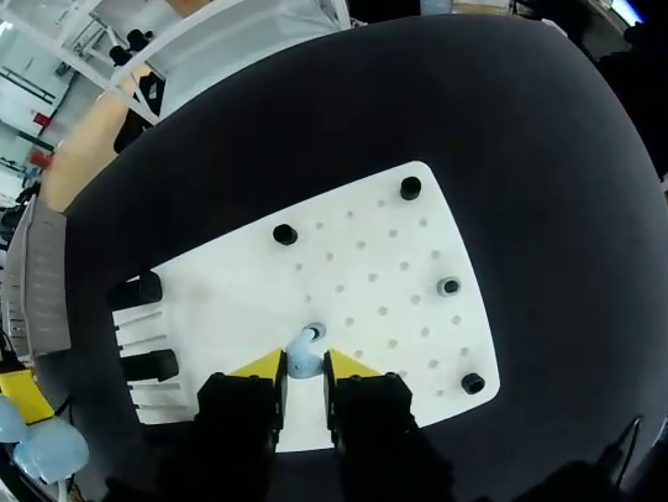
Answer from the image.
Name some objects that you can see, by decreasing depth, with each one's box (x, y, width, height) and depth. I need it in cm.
- black plastic part: [107, 272, 56, 40]; 16.1 cm
- black plastic part: [273, 224, 25, 22]; 15.5 cm
- white perforated board: [156, 162, 344, 289]; 14.9 cm
- black plastic part: [121, 350, 58, 32]; 14.4 cm
- black plastic part: [400, 177, 21, 23]; 14.2 cm
- black plastic part: [461, 373, 24, 21]; 11.6 cm

